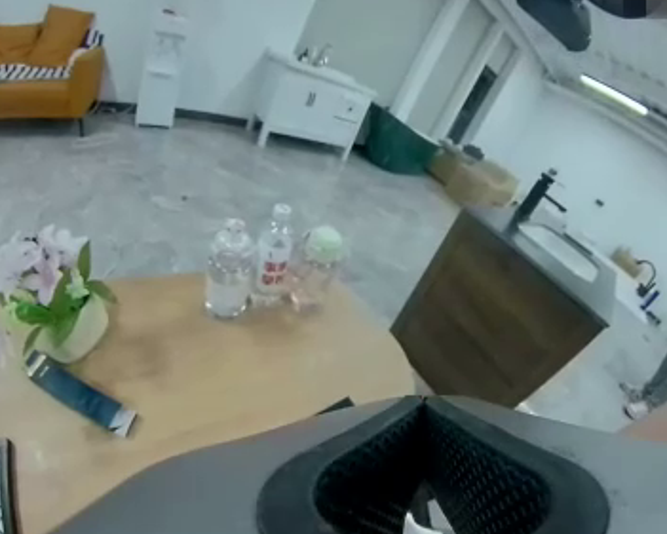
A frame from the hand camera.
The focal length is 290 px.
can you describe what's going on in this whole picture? it's a tilted view of a bright room with a grey floor and white walls, with a gripper's black textured fingers at the bottom edge. a light wooden table up close holds some flowers, a few clear bottles and a dark blue item. further back there's a sofa, a couple of sink cabinets and some cardboard boxes.
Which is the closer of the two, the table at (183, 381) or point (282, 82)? the table at (183, 381)
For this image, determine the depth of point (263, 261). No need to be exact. 2 feet
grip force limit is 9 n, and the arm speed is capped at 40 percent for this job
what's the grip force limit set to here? 9 n
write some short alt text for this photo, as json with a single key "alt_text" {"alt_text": "tilted gripper view of a wooden table with clear bottles and potted flowers in a bright room with sinks and a sofa"}
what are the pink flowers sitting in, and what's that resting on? the flowers are in a pale round pot that's on the wooden table.
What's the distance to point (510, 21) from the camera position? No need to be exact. 10 feet
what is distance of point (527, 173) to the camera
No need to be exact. 15 feet
